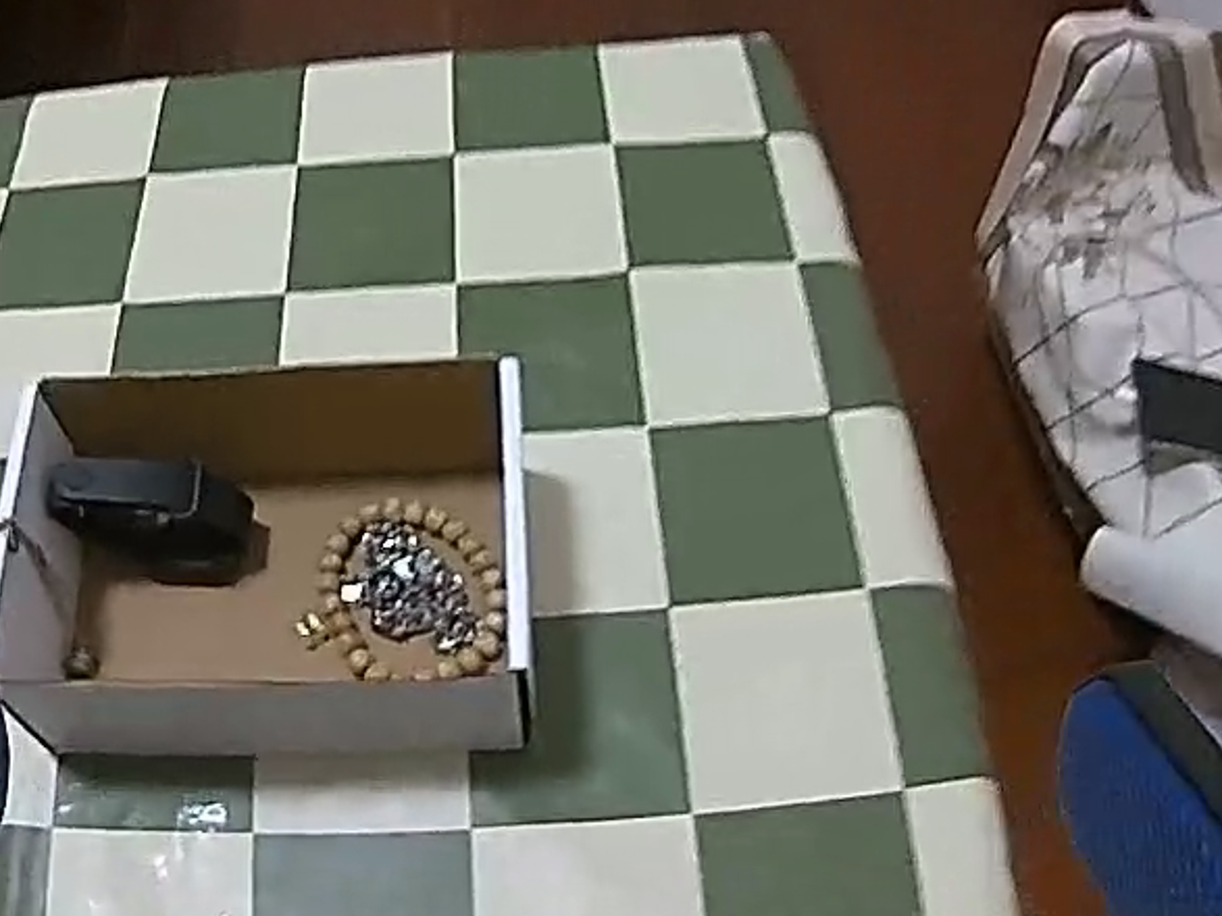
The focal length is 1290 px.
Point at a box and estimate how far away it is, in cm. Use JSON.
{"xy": [313, 475], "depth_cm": 50.1}
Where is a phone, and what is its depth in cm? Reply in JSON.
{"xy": [1191, 409], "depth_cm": 78.6}
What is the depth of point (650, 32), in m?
1.360
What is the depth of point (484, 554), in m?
0.477
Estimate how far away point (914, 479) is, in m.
0.501
